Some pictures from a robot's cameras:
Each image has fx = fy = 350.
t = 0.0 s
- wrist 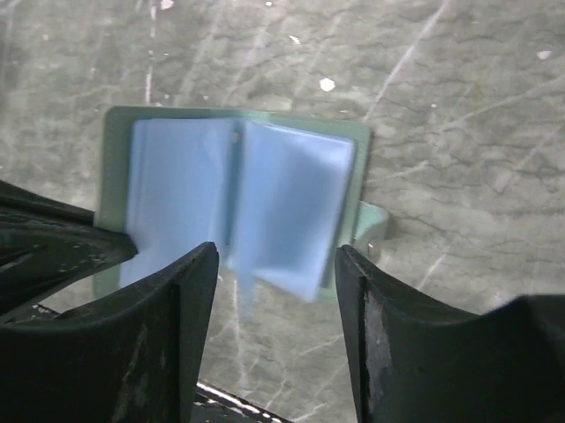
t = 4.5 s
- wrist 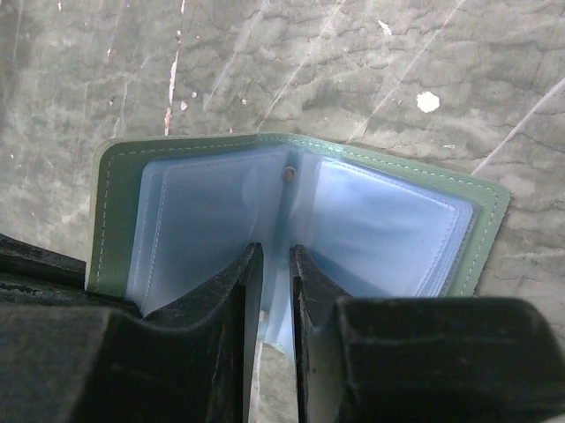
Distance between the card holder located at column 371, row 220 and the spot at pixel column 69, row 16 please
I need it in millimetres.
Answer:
about 201 millimetres
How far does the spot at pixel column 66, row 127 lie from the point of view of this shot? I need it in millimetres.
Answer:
about 216 millimetres
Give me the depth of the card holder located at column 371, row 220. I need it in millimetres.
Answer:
about 129 millimetres
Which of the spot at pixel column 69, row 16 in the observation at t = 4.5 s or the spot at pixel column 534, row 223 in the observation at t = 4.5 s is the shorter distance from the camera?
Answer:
the spot at pixel column 534, row 223 in the observation at t = 4.5 s
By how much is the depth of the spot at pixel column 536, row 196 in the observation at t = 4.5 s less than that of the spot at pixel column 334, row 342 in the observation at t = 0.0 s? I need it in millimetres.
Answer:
107 millimetres
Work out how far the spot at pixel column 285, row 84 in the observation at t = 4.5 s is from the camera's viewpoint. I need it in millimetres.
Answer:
about 142 millimetres
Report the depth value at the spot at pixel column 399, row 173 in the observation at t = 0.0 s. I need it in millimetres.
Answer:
about 182 millimetres
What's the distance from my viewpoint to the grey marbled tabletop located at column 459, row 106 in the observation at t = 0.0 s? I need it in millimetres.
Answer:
about 166 millimetres
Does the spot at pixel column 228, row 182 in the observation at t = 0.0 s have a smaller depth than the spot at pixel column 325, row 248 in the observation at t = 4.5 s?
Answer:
no
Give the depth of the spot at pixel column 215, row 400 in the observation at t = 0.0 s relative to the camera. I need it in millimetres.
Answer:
about 261 millimetres
